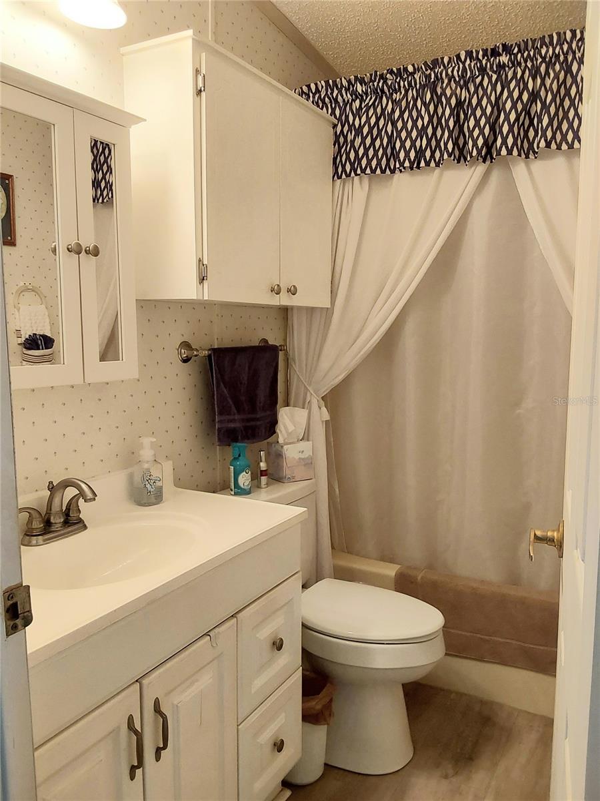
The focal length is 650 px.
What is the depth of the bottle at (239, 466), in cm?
210.1
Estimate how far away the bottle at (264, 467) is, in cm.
218.2
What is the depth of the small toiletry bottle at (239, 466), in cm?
210.1
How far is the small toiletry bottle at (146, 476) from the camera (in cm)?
176.3
